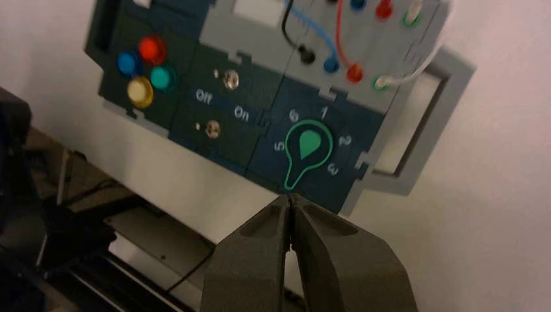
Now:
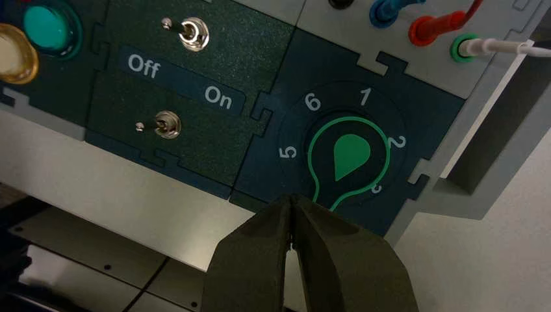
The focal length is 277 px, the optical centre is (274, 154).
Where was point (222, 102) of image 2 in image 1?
[243, 116]
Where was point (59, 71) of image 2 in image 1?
[161, 100]
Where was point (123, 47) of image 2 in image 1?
[195, 86]
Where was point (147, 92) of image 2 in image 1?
[204, 110]
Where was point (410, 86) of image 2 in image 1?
[350, 106]
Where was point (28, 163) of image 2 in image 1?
[129, 163]
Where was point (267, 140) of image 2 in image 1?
[267, 139]
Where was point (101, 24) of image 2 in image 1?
[185, 75]
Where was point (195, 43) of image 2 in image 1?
[231, 84]
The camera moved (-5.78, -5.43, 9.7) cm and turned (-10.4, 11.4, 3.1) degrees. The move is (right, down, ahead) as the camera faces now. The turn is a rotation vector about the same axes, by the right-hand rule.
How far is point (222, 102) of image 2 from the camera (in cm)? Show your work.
Match in image 1: (243, 116)
Lens distortion: small
Without the rotation = (243, 116) rotated by (10.4, -11.4, -3.1) degrees = (179, 63)
Disparity in x = 179 - 222 = -43 px
Pixels from centre = 179 - 274 = -95 px
Depth = (focal length · move right - pixels from centre · move ahead) / disparity = (277 · (-5.78) - (-95) · 9.7) / (-43) = (-1601.06 - (-921.5)) / (-43) = -679.56 / (-43) = 15.8 cm
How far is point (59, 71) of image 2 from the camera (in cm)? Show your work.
Match in image 1: (161, 100)
Lens distortion: small
Without the rotation = (161, 100) rotated by (10.4, -11.4, -3.1) degrees = (76, 44)
Disparity in y = 44 - 71 = -27 px
Pixels from centre = 44 - 154 = -110 px
Depth = (focal length · move down - pixels from centre · move ahead) / disparity = (277 · (-5.43) - (-110) · 9.7) / (-27) = (-1504.11 - (-1067)) / (-27) = -437.11 / (-27) = 16.2 cm
